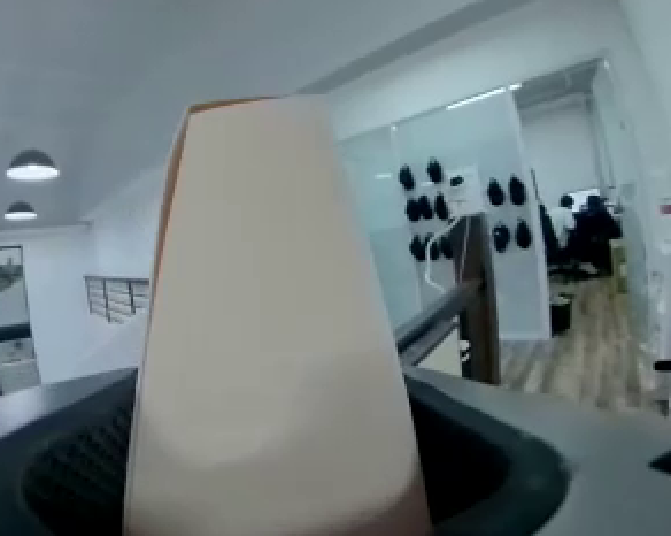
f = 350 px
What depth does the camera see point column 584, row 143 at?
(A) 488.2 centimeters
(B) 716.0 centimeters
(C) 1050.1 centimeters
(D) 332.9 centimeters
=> A
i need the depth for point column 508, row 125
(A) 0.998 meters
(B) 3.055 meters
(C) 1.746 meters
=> B
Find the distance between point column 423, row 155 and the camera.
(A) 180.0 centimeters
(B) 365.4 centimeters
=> B
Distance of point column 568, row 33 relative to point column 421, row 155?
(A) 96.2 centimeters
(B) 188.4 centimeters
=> B
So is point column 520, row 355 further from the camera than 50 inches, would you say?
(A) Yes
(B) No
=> A
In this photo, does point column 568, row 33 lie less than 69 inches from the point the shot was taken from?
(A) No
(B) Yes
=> A
